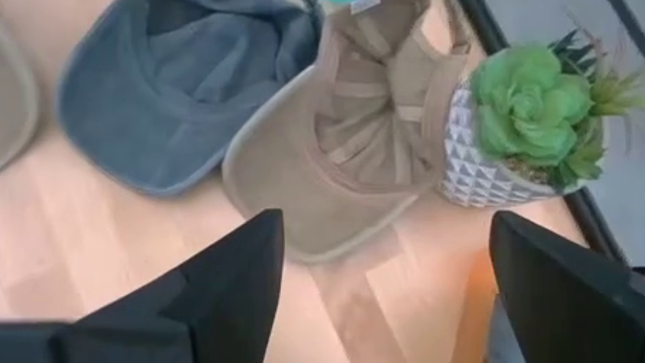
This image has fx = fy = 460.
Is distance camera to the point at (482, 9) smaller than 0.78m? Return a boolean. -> True
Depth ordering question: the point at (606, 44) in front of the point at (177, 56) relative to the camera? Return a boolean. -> False
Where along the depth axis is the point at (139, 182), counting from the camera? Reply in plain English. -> 0.415m, roughly.
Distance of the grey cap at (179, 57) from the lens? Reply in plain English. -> Close to 0.450m.
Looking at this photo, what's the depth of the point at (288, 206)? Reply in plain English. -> Close to 0.451m.
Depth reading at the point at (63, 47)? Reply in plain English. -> Roughly 0.455m from the viewpoint.
